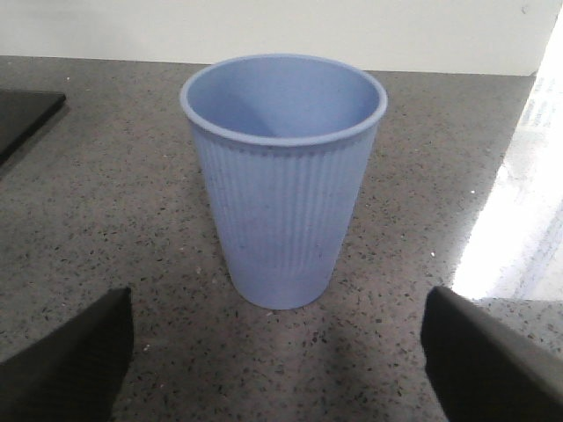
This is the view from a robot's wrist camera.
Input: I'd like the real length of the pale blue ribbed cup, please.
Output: 4.3 in
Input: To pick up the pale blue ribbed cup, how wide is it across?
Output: 2.7 in
